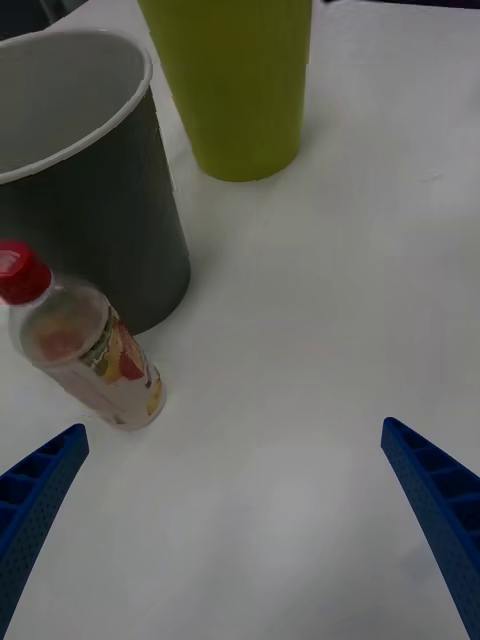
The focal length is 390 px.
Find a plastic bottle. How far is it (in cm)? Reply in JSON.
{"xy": [82, 350], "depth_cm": 26.3}
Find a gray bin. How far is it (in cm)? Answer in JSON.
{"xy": [84, 191], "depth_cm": 26.4}
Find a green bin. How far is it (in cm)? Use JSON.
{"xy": [231, 80], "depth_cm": 42.0}
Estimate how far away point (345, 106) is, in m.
0.60
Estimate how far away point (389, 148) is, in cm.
53.2
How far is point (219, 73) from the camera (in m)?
0.41
